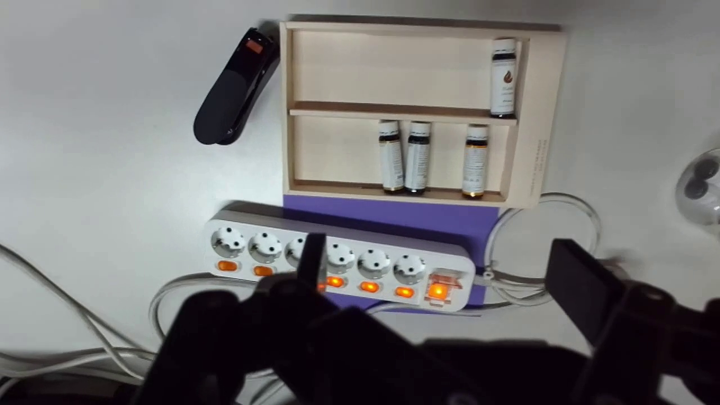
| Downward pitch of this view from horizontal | 72° |
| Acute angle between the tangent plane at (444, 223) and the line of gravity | 90° |
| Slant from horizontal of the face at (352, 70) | 0° |
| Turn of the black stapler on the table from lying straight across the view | 57° |
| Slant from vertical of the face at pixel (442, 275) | 84° |
